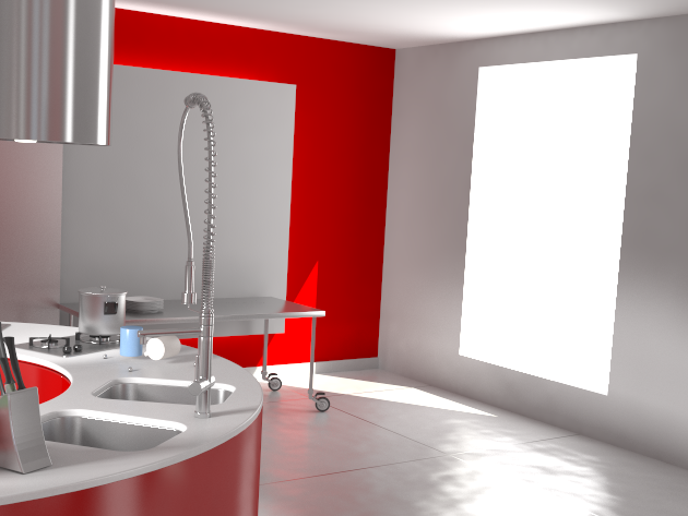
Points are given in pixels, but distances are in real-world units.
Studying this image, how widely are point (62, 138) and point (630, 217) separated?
364 cm

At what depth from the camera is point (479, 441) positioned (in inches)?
233

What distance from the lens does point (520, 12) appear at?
5.82m

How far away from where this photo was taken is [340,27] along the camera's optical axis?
6.82 metres

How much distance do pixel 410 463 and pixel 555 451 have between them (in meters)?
0.99

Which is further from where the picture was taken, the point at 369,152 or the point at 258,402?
the point at 369,152

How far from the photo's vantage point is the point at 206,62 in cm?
688

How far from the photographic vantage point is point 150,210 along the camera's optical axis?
6.43m

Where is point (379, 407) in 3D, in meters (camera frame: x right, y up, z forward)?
(0.25, -1.03, 6.66)

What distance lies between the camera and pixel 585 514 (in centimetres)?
470

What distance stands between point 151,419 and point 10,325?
1608mm

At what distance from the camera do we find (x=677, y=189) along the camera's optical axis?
562cm

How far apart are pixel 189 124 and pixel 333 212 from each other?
1545mm

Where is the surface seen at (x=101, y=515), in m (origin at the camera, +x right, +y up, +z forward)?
(-0.55, -0.59, 2.19)

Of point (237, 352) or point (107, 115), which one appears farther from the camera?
point (237, 352)

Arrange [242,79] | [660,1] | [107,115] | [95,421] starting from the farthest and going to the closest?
[242,79], [660,1], [107,115], [95,421]

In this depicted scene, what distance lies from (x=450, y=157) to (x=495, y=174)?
355 mm

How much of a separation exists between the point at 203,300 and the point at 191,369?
0.73 metres

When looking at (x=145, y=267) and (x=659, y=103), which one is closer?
(x=659, y=103)

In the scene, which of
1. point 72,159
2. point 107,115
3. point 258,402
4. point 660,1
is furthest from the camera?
point 72,159

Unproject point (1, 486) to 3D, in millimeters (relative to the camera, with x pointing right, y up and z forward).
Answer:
(-743, -495, 2088)

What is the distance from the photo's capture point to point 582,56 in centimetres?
621

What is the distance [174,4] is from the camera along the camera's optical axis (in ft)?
20.4
